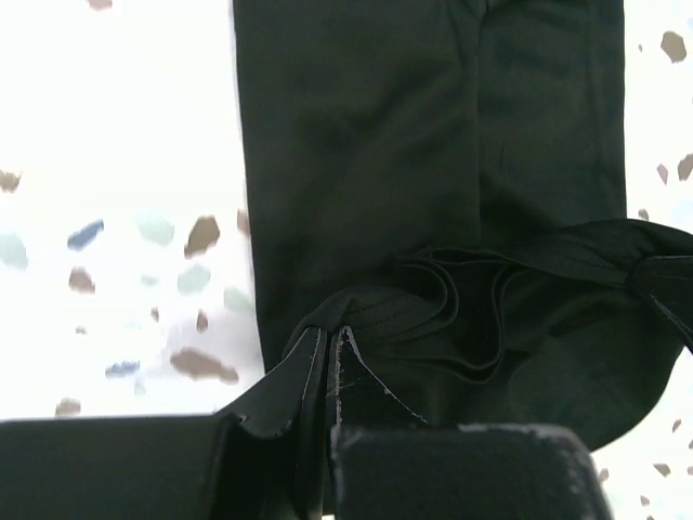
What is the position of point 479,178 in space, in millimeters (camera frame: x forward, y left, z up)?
(213, -64, 43)

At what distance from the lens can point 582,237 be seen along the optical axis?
6.93 inches

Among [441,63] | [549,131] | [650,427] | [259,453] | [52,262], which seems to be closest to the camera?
[259,453]

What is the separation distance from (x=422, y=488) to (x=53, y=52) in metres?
0.206

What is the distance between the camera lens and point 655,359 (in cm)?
21.0

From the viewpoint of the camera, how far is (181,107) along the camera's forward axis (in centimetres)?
17.8

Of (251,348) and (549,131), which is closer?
(251,348)

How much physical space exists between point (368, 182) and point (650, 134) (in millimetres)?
179

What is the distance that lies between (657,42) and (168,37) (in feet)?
0.864

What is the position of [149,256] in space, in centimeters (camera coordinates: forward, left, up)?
(18.1, 8.8, 0.3)

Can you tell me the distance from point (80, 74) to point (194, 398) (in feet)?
0.473

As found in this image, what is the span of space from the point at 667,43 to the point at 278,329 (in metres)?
0.273

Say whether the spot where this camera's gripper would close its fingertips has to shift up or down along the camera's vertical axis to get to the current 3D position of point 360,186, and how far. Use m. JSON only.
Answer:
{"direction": "up", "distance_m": 0.060}

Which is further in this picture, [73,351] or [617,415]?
[617,415]

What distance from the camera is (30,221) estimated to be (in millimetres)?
168

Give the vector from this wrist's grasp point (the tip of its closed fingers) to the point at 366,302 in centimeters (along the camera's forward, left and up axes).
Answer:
(0.7, -1.3, 1.0)

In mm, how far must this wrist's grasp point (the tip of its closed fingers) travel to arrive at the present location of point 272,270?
57

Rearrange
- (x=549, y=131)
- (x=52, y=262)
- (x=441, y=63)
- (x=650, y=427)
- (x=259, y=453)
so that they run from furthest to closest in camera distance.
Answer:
(x=650, y=427) > (x=549, y=131) > (x=441, y=63) > (x=52, y=262) > (x=259, y=453)

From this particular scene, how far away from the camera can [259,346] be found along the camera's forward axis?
7.81 inches

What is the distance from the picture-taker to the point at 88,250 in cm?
17.4

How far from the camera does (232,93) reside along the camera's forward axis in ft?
0.599

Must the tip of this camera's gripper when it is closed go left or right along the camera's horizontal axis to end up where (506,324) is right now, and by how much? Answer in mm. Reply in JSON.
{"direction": "right", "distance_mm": 81}

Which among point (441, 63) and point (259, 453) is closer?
point (259, 453)

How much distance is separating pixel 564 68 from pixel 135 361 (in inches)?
10.16

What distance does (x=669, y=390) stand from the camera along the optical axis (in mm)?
275

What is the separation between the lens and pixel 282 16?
181mm

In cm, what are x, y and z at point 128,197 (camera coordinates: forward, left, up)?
(17.6, 9.5, 2.8)
